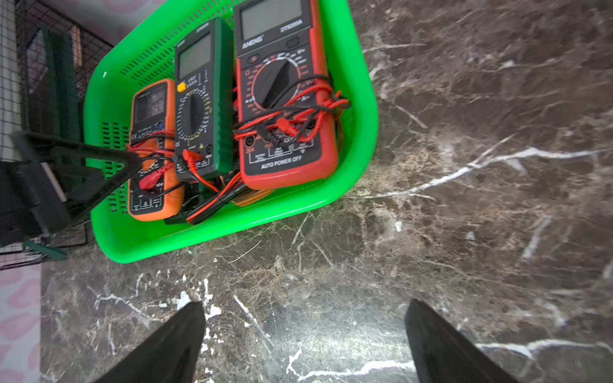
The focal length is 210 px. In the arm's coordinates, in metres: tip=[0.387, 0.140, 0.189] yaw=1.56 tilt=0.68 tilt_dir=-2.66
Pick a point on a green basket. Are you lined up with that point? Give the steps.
Green basket: at (139, 63)
Going straight down, the gripper lands at: (357, 255)
Offset right in the picture ≈ -0.281 m
Offset up in the picture ≈ 0.242 m
Picture right, in the arm's axes = (cos(yaw), sin(yaw)) = (cos(1.56), sin(1.56)) = (0.011, 1.000)
Picture up, in the arm's axes = (-sin(yaw), cos(yaw)) = (-1.000, 0.011)
Move = offset right × picture right + offset up × picture up = -0.281 × (0.011, 1.000) + 0.242 × (-1.000, 0.011) = (-0.245, -0.278) m
Target = tip + move = (0.387, 0.140) + (-0.245, -0.278) = (0.142, -0.138) m
Distance to move = √((-0.245)² + (-0.278)²) = 0.371 m
Lined up (within 0.02 m)? 0.371 ≥ 0.02, so no
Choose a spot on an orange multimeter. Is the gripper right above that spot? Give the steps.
Orange multimeter: at (156, 188)
Going straight down, the gripper lands at: (357, 255)
Offset right in the picture ≈ -0.232 m
Offset up in the picture ≈ 0.075 m
Picture right, in the arm's axes = (cos(yaw), sin(yaw)) = (cos(1.56), sin(1.56)) = (0.011, 1.000)
Picture up, in the arm's axes = (-sin(yaw), cos(yaw)) = (-1.000, 0.011)
Move = offset right × picture right + offset up × picture up = -0.232 × (0.011, 1.000) + 0.075 × (-1.000, 0.011) = (-0.078, -0.231) m
Target = tip + move = (0.387, 0.140) + (-0.078, -0.231) = (0.309, -0.091) m
Distance to move = √((-0.078)² + (-0.231)²) = 0.244 m
Lined up (within 0.02 m)? 0.244 ≥ 0.02, so no
